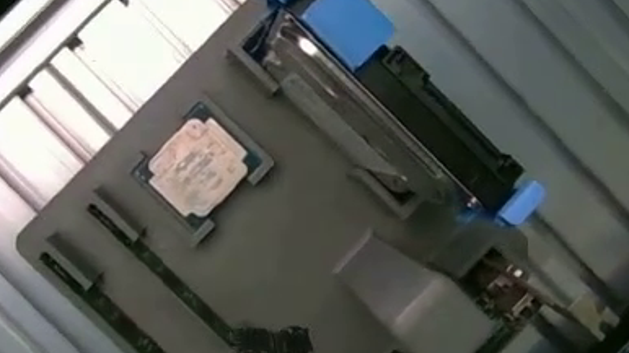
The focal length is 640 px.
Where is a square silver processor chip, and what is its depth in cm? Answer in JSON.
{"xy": [199, 166], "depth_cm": 34.6}
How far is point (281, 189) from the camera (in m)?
0.360
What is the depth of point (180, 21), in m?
0.365
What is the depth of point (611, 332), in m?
0.359
